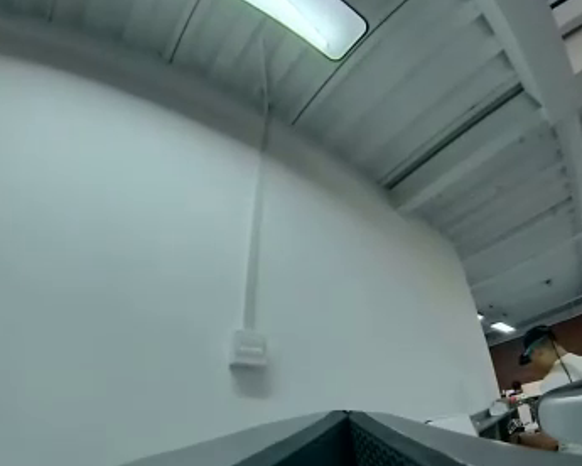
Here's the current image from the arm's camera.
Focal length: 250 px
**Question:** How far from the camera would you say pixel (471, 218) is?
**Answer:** About 1.918 meters from the camera.

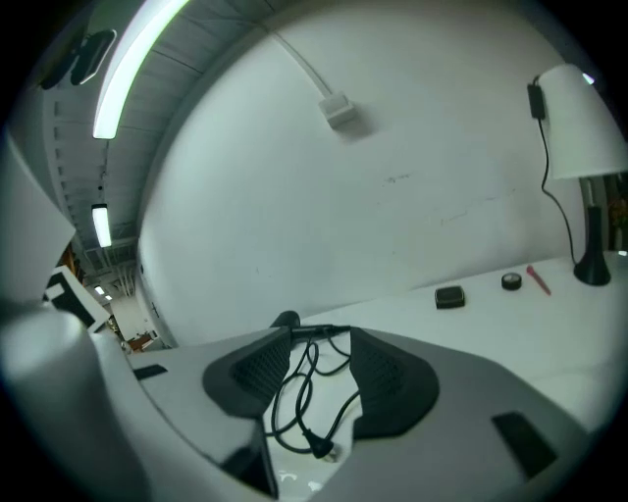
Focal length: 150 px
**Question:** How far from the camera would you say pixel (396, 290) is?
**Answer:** About 0.403 meters from the camera.

